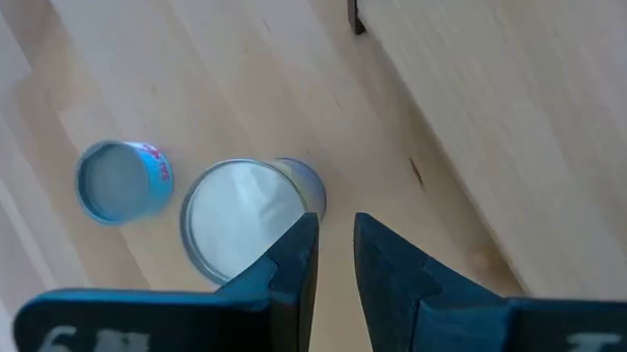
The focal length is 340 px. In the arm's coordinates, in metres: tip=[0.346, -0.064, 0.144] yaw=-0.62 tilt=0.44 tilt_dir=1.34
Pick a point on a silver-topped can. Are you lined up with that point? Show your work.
Silver-topped can: at (235, 226)
Going straight down, the gripper lands at: (351, 204)
Offset right in the picture ≈ -0.054 m
Offset up in the picture ≈ -0.007 m
Picture right, in the arm's axes = (cos(yaw), sin(yaw)) = (cos(-0.62), sin(-0.62)) = (0.814, -0.581)
Picture up, in the arm's axes = (-sin(yaw), cos(yaw)) = (0.581, 0.814)
Move = offset right × picture right + offset up × picture up = -0.054 × (0.814, -0.581) + (-0.007) × (0.581, 0.814) = (-0.048, 0.026) m
Goal = tip + move = (0.346, -0.064) + (-0.048, 0.026) = (0.298, -0.038) m
Distance to move = √((-0.048)² + 0.026²) = 0.055 m
Lined up (within 0.02 m)? 0.055 ≥ 0.02, so no
